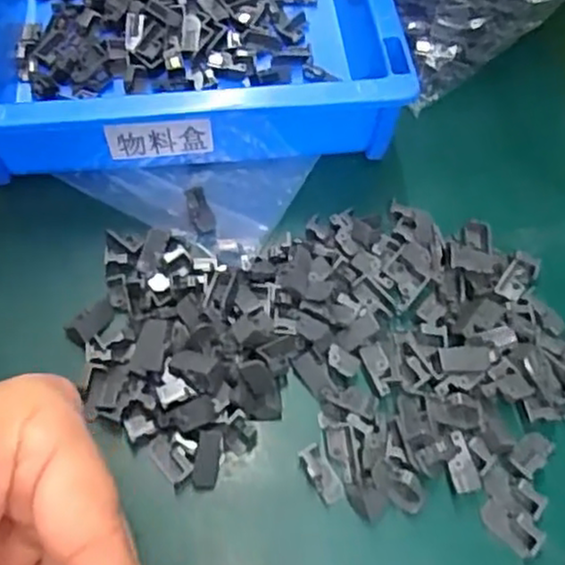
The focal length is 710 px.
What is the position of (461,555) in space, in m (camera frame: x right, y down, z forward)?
(0.065, 0.100, 0.298)

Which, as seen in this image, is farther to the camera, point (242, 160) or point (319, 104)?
point (242, 160)

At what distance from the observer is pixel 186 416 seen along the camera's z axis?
0.964ft

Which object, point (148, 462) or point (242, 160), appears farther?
point (242, 160)

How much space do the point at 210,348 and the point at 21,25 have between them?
0.733 feet

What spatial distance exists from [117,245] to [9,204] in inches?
2.75

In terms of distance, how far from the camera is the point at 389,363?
31.7 centimetres

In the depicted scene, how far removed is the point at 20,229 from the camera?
1.141ft

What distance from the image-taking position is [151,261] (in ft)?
1.065

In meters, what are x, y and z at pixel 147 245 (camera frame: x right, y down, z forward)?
(-0.065, -0.018, 0.333)

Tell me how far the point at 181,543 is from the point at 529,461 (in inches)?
5.46

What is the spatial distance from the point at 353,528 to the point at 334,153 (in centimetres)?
17.1

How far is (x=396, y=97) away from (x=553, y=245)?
11.3cm

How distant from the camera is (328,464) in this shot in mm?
305

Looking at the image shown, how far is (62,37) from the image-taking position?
370mm

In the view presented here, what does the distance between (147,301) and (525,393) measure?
0.535 ft

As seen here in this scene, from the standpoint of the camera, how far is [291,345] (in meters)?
0.320

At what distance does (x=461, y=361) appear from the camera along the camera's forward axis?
0.316 metres

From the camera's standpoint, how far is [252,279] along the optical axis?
32.9cm

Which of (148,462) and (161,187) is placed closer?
(148,462)

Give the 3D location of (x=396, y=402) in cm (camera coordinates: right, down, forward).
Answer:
(4.5, 4.7, 31.1)
